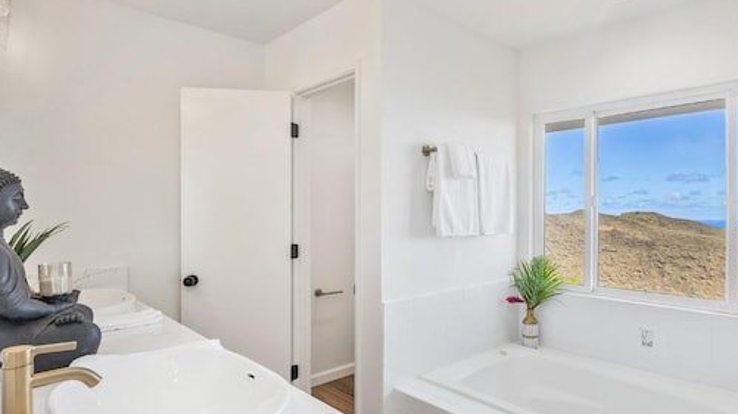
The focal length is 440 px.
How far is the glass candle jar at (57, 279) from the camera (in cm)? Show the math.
Endpoints: (55, 262), (55, 295)
True size ≈ 10.0 cm
Size in the image = 295 − 262 = 33 px
Distance = focal length × true size / size in the image = 440 × 10.0 / 33 = 133.3 cm
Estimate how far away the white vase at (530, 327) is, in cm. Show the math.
Endpoints: (530, 308), (530, 347)
True size ≈ 25.6 cm
Size in the image = 347 − 308 = 39 px
Distance = focal length × true size / size in the image = 440 × 25.6 / 39 = 288.8 cm
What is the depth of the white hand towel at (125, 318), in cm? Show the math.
Endpoints: (98, 326), (162, 314)
True size ≈ 24.5 cm
Size in the image = √((162 − 98)² + (326 − 314)²) = 65 px
Distance = focal length × true size / size in the image = 440 × 24.5 / 65 = 165.8 cm
